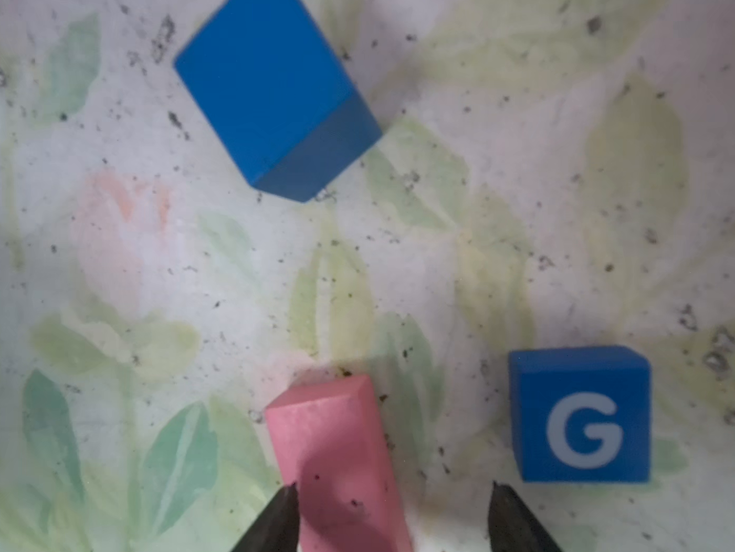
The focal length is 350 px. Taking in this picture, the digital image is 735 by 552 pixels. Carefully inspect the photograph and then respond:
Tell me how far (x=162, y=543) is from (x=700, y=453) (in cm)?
17.8

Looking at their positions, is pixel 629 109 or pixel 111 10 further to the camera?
pixel 111 10

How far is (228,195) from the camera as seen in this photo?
11.4 centimetres

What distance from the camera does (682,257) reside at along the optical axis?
85mm

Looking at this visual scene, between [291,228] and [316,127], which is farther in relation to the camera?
[291,228]

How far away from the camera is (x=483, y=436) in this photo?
100 millimetres

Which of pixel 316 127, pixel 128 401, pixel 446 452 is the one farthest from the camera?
pixel 128 401

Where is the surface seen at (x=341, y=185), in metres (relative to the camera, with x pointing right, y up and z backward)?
(-0.007, 0.024, -0.105)

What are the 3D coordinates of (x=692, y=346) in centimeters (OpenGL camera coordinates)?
(8.6, -1.7, -8.5)

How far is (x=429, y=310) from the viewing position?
10.1cm

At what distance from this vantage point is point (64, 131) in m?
0.13

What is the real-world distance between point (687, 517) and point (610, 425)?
4.5 centimetres

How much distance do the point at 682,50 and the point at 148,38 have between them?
14.5cm

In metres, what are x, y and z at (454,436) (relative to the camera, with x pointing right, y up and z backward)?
(0.027, -0.046, -0.102)

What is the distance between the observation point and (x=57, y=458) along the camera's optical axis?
0.14 m

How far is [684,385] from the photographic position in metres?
0.09

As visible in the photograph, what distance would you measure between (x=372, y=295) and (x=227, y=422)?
6.5cm

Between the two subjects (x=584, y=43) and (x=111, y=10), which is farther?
(x=111, y=10)

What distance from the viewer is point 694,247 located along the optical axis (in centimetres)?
8.4

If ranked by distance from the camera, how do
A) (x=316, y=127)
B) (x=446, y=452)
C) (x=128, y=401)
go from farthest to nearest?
(x=128, y=401) → (x=446, y=452) → (x=316, y=127)

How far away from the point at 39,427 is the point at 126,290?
2.59 inches

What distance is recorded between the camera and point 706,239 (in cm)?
8.3

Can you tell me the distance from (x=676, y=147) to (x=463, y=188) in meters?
0.05
